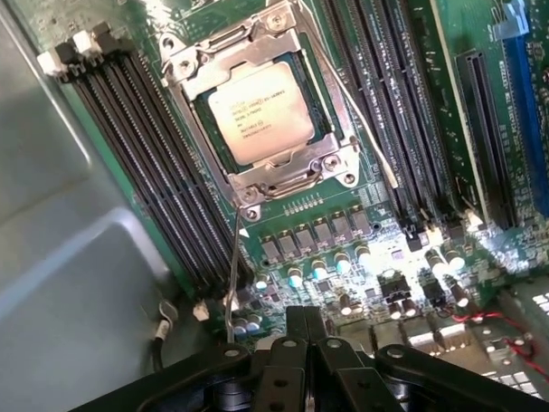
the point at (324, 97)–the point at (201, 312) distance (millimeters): 137
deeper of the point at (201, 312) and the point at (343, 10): point at (201, 312)
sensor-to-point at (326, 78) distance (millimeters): 166
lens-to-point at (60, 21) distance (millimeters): 169
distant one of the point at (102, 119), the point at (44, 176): point at (102, 119)
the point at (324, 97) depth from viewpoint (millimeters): 169
